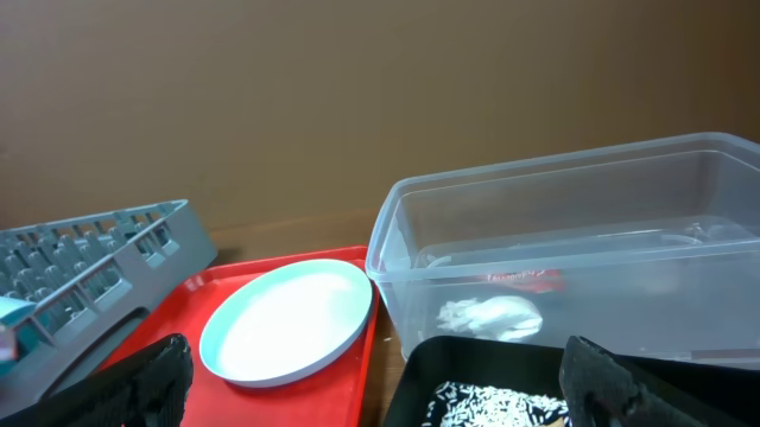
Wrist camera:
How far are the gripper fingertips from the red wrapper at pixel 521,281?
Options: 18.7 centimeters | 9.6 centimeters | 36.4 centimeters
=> 18.7 centimeters
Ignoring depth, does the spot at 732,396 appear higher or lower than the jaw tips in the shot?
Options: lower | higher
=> lower
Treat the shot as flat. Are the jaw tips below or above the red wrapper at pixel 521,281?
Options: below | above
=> below
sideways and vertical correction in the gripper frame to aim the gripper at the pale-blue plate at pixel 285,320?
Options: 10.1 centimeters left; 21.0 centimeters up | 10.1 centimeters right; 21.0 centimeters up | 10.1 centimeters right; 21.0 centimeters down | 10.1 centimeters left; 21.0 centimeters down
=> 10.1 centimeters left; 21.0 centimeters down
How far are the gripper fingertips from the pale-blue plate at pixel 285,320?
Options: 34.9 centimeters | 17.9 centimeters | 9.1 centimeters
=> 34.9 centimeters
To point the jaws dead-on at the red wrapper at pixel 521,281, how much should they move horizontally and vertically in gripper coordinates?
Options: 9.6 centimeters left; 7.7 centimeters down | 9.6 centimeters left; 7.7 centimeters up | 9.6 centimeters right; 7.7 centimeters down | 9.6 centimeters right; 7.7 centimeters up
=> 9.6 centimeters right; 7.7 centimeters down
